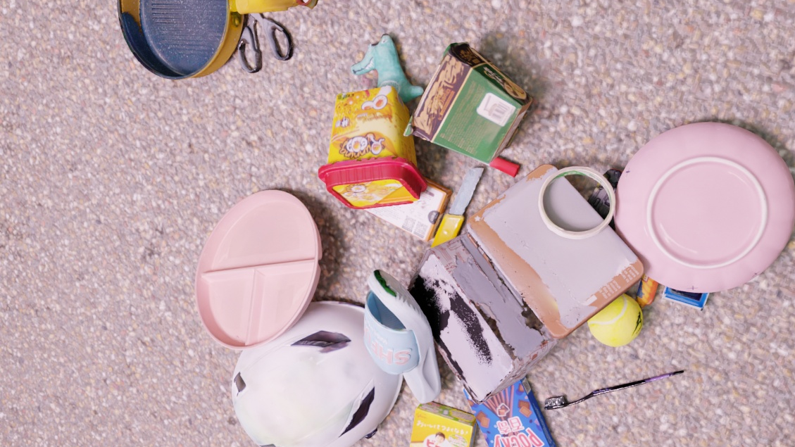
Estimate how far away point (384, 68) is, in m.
0.813
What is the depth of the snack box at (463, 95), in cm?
75.6
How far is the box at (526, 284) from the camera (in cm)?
76.4
